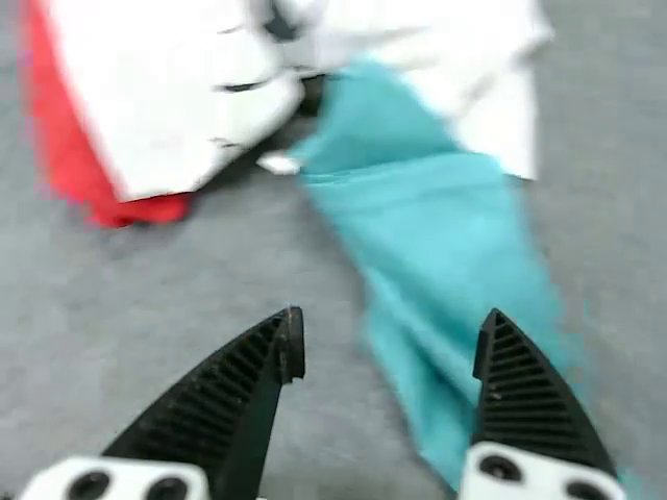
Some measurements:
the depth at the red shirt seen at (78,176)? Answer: 25.2 cm.
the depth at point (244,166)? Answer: 28.4 cm.
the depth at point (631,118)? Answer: 30.6 cm.
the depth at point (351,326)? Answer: 28.1 cm.
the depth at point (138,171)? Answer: 24.5 cm.
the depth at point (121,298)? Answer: 27.3 cm.
